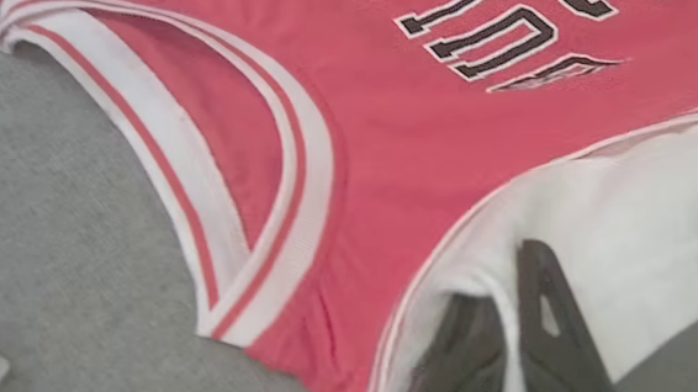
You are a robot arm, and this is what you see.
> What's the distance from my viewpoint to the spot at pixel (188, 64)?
It's 26.0 centimetres away.
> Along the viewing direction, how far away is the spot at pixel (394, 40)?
The spot at pixel (394, 40) sits about 26.7 centimetres away.
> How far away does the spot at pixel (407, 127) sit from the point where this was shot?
Somewhere near 24.0 centimetres.
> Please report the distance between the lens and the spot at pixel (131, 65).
The spot at pixel (131, 65) sits about 25.7 centimetres away.
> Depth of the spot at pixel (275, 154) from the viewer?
Depth: 24.1 centimetres.
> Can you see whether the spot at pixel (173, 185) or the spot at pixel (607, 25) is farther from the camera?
I think the spot at pixel (607, 25).
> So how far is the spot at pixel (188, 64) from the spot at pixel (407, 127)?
Estimated: 8.9 centimetres.
